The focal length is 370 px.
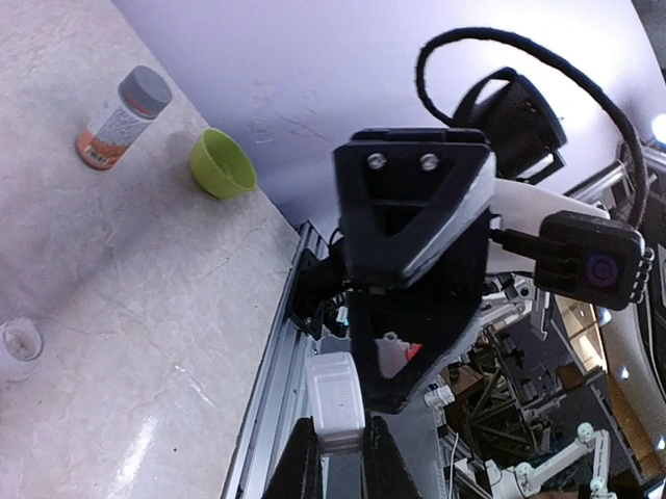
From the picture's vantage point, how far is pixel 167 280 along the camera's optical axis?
0.344 metres

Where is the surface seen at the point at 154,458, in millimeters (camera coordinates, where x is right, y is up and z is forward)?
(-134, -156, 222)

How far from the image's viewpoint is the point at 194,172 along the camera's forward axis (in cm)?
46.9

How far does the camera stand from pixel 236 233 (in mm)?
510

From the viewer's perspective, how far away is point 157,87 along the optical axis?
300 mm

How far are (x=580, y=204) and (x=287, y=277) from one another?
0.475 meters

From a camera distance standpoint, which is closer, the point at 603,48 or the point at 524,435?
the point at 603,48

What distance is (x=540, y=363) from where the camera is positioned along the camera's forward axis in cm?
333.8

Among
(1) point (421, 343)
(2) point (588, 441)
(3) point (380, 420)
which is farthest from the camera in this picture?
(2) point (588, 441)

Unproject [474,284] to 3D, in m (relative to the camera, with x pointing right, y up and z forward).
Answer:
(0.066, -0.016, 0.165)

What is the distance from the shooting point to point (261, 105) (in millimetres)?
678

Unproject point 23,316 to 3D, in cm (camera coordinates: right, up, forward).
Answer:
(-21.6, -4.6, 18.9)

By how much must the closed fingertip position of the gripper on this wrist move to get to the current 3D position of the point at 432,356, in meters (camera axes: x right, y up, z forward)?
(0.039, 0.007, 0.051)

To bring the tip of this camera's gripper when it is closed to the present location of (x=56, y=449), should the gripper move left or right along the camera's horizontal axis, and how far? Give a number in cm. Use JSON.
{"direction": "left", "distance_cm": 17.7}

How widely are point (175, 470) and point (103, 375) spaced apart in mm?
91

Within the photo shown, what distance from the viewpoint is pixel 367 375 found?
136mm

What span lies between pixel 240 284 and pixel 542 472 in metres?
0.944

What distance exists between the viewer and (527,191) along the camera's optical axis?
15.8 centimetres

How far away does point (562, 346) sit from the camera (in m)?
3.280

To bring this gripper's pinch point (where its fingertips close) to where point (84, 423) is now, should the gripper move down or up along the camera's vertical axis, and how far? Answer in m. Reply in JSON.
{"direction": "down", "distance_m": 0.068}

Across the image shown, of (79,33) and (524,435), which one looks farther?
(524,435)

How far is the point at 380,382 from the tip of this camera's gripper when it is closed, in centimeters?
4.2

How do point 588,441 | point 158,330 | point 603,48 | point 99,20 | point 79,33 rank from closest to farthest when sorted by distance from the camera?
1. point 158,330
2. point 79,33
3. point 99,20
4. point 603,48
5. point 588,441

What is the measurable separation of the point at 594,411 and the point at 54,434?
3670 millimetres

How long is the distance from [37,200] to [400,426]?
2.054 ft

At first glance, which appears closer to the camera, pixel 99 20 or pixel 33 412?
pixel 33 412

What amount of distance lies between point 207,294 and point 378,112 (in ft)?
1.573
